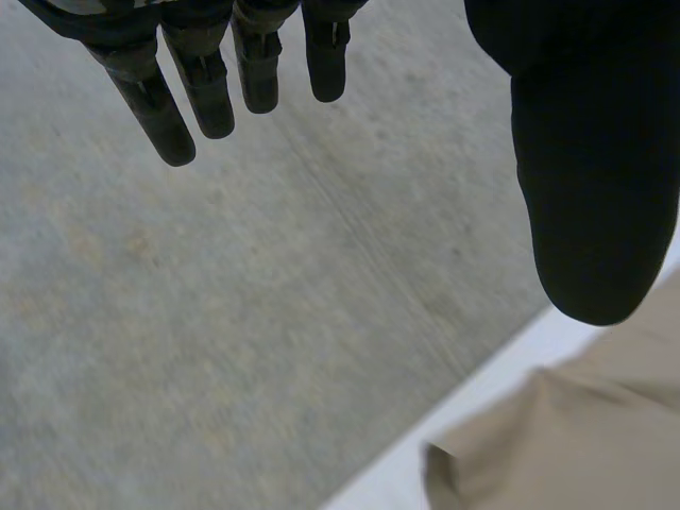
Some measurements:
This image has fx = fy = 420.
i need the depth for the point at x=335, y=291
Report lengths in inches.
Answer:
Depth: 22.2 inches.
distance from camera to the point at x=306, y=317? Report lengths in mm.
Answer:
Maybe 552 millimeters.
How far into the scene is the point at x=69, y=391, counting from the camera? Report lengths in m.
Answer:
0.489 meters.
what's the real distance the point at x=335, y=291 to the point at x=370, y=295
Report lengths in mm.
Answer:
Roughly 49 millimeters in a straight line.
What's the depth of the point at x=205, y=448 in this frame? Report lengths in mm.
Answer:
Maybe 509 millimeters.
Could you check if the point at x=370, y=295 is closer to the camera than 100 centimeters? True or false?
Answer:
true
